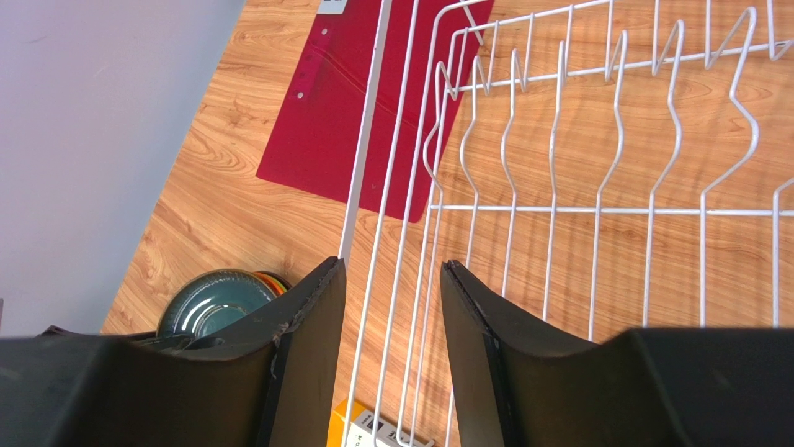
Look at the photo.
1. Please report the distance between the fingertips and the dark teal-grey plate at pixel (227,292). Answer in a sentence.
The dark teal-grey plate sits 0.314 m from the gripper's fingertips.
